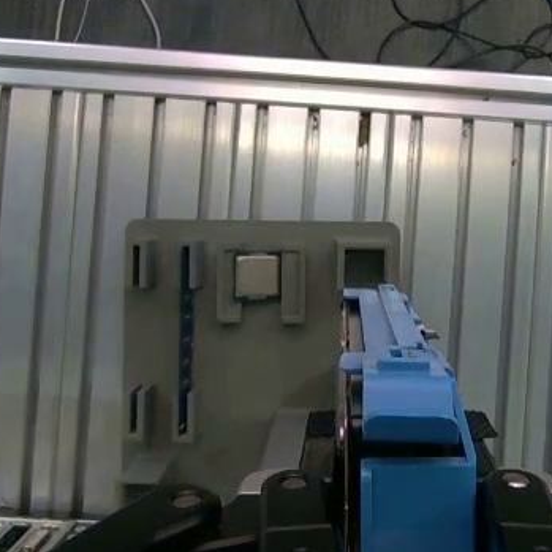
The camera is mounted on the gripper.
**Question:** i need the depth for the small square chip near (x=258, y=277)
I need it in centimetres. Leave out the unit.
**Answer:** 46.5

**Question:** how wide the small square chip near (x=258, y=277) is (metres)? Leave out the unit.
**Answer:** 0.032

